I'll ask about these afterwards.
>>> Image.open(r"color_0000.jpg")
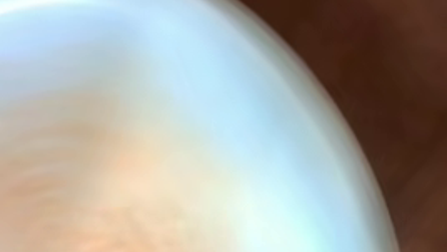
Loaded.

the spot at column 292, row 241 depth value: 13.7 cm
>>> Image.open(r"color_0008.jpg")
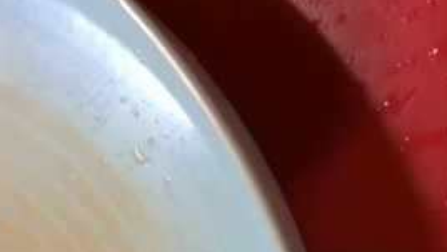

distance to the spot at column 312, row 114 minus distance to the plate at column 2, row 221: -2.8 cm
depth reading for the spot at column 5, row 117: 11.6 cm
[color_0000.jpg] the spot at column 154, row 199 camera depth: 15.2 cm
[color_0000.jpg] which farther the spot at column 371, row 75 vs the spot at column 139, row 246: The spot at column 139, row 246
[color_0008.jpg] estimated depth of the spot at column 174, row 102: 9.4 cm
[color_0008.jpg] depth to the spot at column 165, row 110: 9.5 cm
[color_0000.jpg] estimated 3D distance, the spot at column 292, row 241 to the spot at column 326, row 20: 5.6 cm
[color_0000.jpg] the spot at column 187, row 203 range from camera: 14.9 cm
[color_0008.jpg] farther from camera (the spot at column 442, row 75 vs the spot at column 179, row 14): The spot at column 179, row 14
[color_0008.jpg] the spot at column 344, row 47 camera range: 9.0 cm
